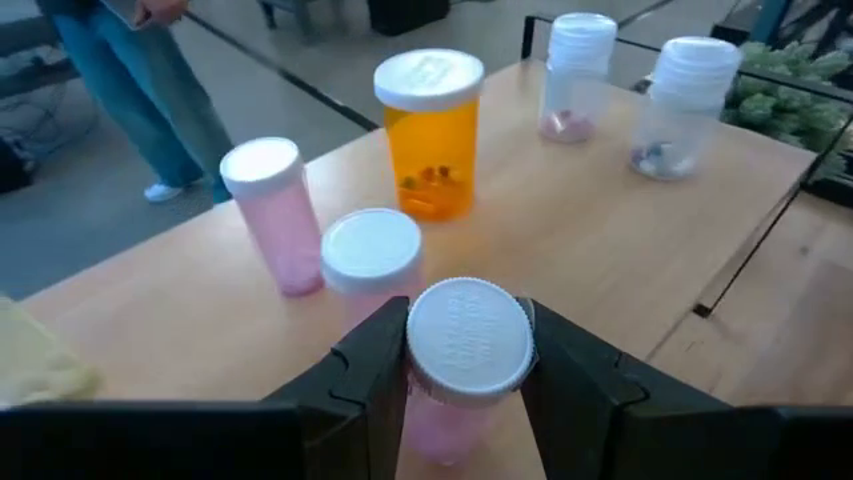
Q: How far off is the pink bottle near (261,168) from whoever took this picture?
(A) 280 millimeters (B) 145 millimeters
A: B
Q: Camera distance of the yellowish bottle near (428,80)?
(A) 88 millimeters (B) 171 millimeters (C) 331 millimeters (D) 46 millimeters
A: B
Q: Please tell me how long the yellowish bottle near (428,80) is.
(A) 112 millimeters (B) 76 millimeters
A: B
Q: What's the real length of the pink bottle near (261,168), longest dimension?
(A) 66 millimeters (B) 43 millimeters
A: A
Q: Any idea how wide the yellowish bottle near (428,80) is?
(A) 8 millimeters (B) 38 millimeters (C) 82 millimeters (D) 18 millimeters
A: B
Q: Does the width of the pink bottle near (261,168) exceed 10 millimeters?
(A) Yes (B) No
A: A
